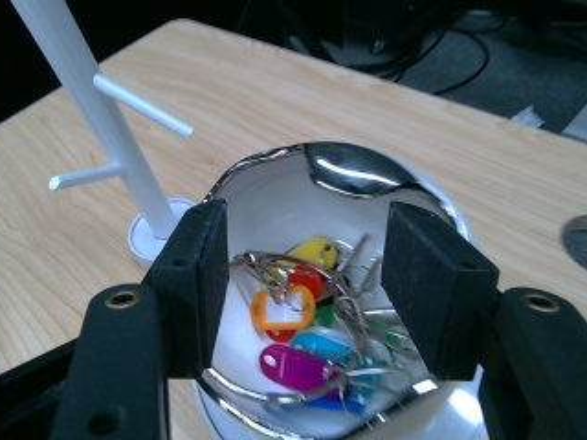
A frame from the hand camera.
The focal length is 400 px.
Camera distance of the surface at x=50, y=231 in feet? Tell me briefly.
Answer: From the lens, the surface at x=50, y=231 is about 1.1 feet away.
Camera distance of the surface at x=512, y=129 in feet? Tell me briefly.
Answer: From the lens, the surface at x=512, y=129 is about 1.1 feet away.
Camera distance of the surface at x=494, y=63 in feet? Tell me briefly.
Answer: From the lens, the surface at x=494, y=63 is about 4.9 feet away.
